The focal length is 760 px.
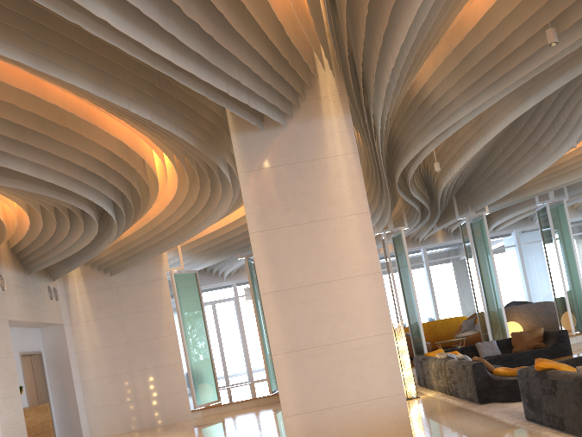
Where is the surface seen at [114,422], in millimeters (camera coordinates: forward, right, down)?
(16976, -3954, 4558)

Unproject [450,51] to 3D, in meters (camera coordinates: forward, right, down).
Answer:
(7.86, 1.62, -1.68)

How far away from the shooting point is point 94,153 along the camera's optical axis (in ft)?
28.6

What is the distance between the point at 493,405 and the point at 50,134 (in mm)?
6315

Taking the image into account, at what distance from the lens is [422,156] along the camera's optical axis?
10.8 metres

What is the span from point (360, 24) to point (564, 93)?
15.5 feet

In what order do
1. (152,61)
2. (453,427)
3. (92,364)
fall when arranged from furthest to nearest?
(92,364), (453,427), (152,61)

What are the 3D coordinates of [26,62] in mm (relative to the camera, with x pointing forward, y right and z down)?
(5308, -1755, -1024)

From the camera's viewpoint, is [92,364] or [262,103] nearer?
[262,103]

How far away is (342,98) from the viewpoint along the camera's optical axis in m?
8.01

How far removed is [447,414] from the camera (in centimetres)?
991

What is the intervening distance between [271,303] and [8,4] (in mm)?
3746

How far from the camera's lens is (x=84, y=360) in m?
17.2

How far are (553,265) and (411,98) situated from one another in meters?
10.6

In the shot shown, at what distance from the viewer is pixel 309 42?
23.5ft

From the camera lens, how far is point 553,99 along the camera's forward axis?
10.2 m

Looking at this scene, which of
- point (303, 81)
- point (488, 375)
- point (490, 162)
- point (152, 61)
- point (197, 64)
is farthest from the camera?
point (490, 162)

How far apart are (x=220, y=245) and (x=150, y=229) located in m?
3.36

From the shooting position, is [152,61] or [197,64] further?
[197,64]

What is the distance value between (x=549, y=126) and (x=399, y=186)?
2.79 metres

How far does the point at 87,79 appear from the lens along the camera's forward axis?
6.00m

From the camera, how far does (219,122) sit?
8.49 m
